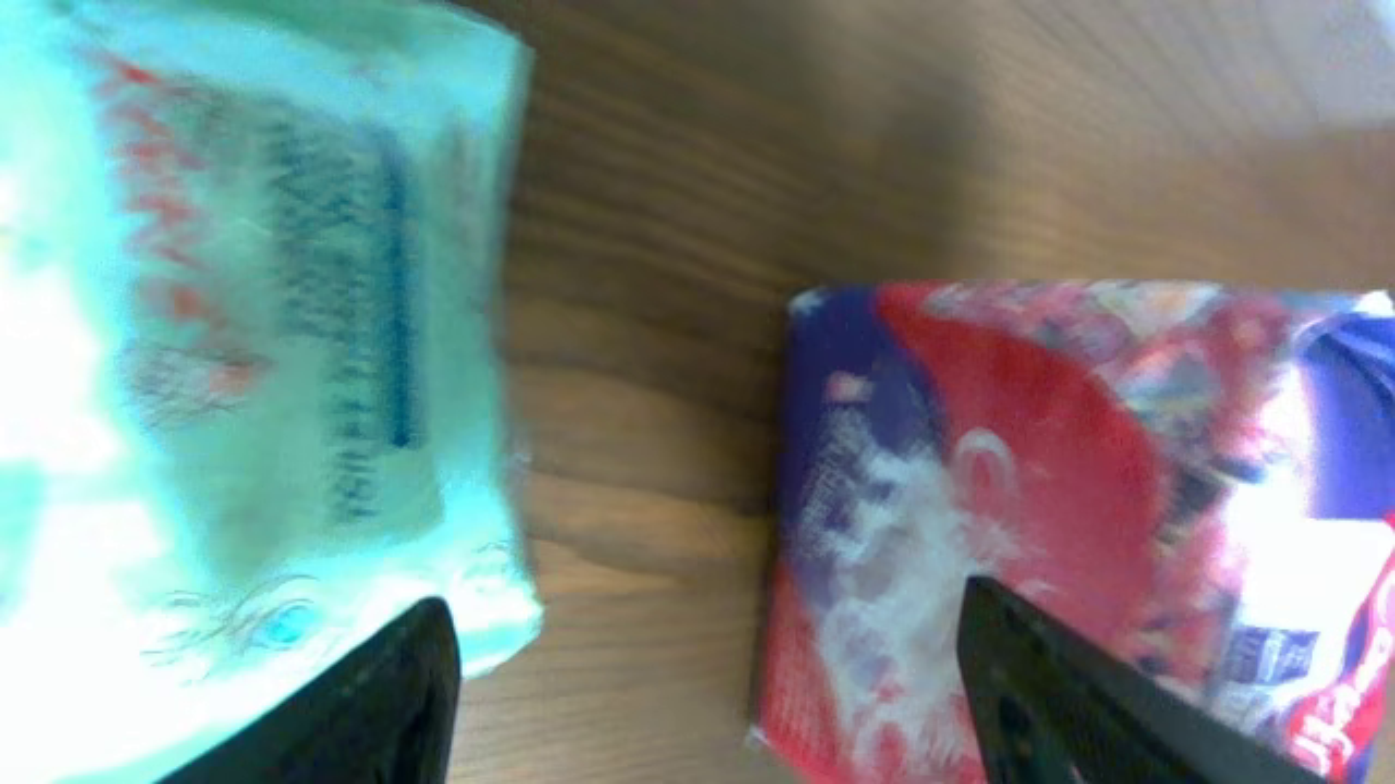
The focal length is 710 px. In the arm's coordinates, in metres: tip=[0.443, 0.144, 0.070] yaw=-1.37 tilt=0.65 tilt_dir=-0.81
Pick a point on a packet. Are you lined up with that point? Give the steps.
Packet: at (258, 144)
Spot straight below the gripper: (509, 513)
Gap right in the picture ≈ -0.046 m
Gap up in the picture ≈ 0.066 m
Picture right, in the arm's axes = (cos(yaw), sin(yaw)) = (cos(-1.37), sin(-1.37)) = (0.199, -0.980)
Picture up, in the arm's axes = (-sin(yaw), cos(yaw)) = (0.980, 0.199)
Move = gap right * picture right + gap up * picture up = -0.046 * (0.199, -0.980) + 0.066 * (0.980, 0.199) = (0.056, 0.058) m
Goal = tip + move = (0.443, 0.144) + (0.056, 0.058) = (0.499, 0.202) m
Length of the move = sqrt(0.056^2 + 0.058^2) = 0.081 m
Lined up (within 0.02 m)? 0.081 >= 0.02, so no
